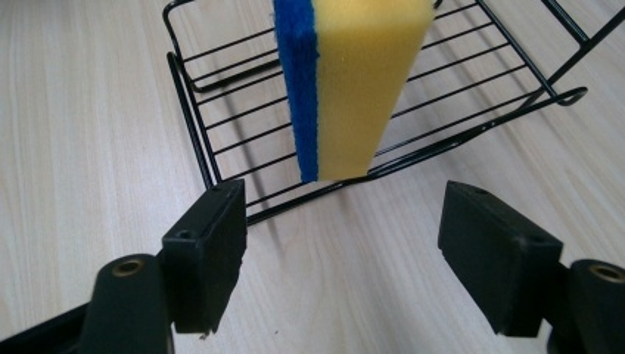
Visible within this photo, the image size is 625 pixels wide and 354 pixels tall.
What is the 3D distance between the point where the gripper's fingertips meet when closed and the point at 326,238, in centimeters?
8.7

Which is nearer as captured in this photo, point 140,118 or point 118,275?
point 118,275

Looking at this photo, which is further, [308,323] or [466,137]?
[466,137]

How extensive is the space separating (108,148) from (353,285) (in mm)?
191

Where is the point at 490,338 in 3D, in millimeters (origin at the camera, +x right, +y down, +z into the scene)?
(95, 87, 170)

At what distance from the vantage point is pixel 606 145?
8.05 inches

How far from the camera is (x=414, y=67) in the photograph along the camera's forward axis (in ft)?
0.76

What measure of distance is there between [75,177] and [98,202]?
0.090 feet

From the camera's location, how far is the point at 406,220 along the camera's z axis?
0.19 meters

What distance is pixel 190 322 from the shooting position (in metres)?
0.07

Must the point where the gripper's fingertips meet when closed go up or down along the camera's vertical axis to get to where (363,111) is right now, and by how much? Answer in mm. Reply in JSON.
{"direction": "up", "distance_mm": 27}

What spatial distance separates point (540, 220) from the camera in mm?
190

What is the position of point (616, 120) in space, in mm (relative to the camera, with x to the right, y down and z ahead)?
(201, -37, 210)

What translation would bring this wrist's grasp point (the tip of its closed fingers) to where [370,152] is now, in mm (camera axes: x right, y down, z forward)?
(15, -16, 17)

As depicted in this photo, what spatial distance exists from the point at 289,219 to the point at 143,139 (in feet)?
0.39

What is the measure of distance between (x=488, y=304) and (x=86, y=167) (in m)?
0.25

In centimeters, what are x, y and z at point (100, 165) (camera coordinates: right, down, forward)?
(-14.6, -0.7, 22.0)

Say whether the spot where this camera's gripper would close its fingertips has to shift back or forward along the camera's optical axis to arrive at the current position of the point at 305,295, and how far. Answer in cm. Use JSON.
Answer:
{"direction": "forward", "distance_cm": 7.0}

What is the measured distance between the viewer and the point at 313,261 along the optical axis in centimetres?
18.9

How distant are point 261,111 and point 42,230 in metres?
0.16

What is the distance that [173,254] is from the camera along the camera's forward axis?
0.07 m

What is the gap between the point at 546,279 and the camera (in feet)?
0.22

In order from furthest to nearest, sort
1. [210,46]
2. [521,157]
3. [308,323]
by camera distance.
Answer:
1. [210,46]
2. [521,157]
3. [308,323]

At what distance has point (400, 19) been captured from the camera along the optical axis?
0.221 feet

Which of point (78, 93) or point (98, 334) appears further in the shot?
point (78, 93)

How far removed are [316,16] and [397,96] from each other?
0.04 metres

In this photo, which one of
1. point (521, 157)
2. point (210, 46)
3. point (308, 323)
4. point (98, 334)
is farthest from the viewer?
point (210, 46)
